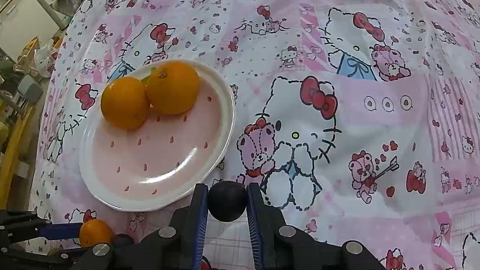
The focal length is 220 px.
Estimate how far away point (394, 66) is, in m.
0.198
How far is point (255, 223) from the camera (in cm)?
8.8
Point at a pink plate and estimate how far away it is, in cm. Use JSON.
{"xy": [117, 194], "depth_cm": 20.6}
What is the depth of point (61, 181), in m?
0.234
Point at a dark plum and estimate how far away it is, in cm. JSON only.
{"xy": [228, 201], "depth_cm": 11.1}
